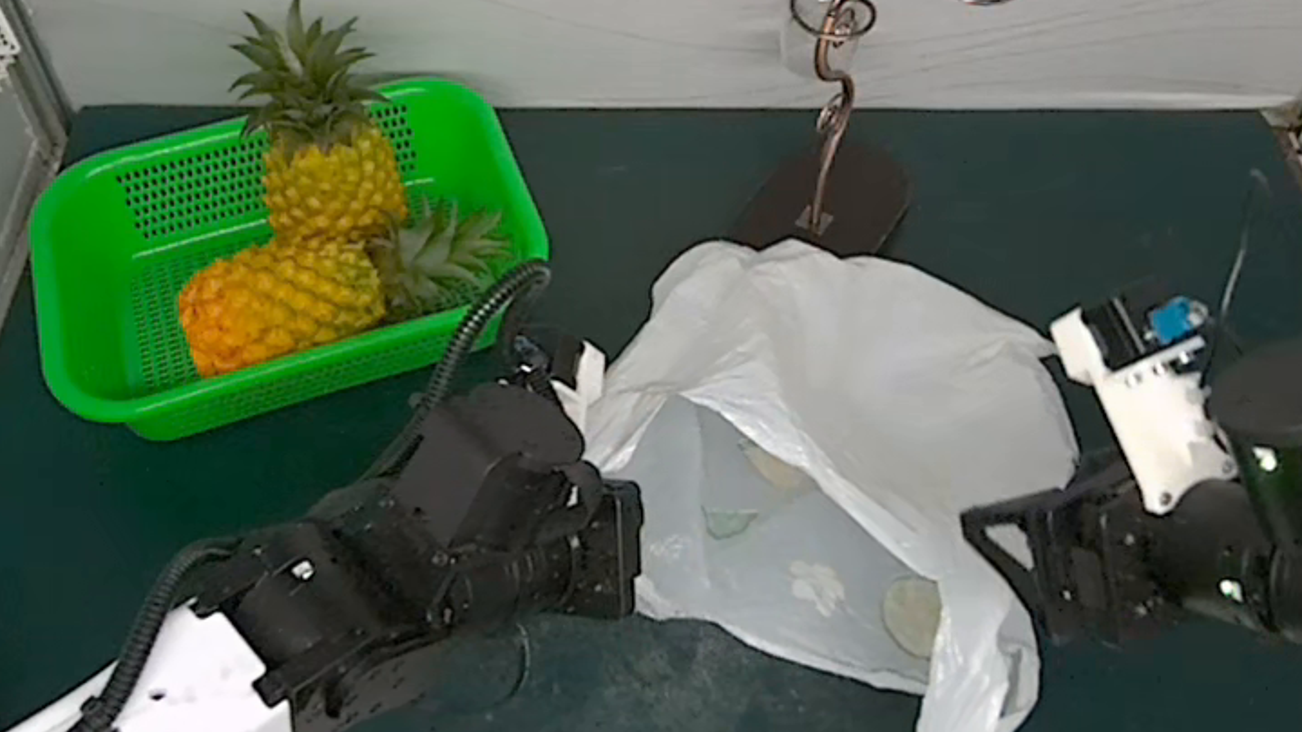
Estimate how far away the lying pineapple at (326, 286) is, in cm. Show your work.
Opposite edges: (178, 323), (475, 250)
Real size ≈ 22.3 cm
Size in pixels = √((475 - 178)² + (323 - 250)²) = 306 px
Focal length ≈ 1320 px
Distance = focal length × real size / size in pixels = 1320 × 22.3 / 306 = 96.2 cm
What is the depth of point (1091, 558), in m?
0.551
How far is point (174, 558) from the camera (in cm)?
52.8
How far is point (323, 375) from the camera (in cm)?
99.8
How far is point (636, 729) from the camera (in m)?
0.878
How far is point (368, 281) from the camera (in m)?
1.006
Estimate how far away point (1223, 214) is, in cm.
118.2
